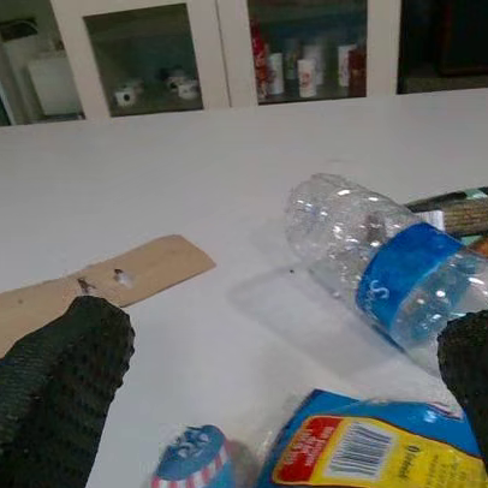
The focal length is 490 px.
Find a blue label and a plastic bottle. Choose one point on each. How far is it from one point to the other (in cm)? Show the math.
Blue label: pixel (421, 247), depth ≈ 19.7 cm
Plastic bottle: pixel (384, 261), depth ≈ 20.0 cm
Difference in the image plane ≈ 1.6 cm
Depth difference = 20.0 − 19.7 = 0.3 cm
Distance = √(difference in the image plane² + depth difference²) = √(1.6² + 0.3²) = 1.6 cm
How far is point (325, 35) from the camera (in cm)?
94.5
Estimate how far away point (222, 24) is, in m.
0.939
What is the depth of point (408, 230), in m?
0.205
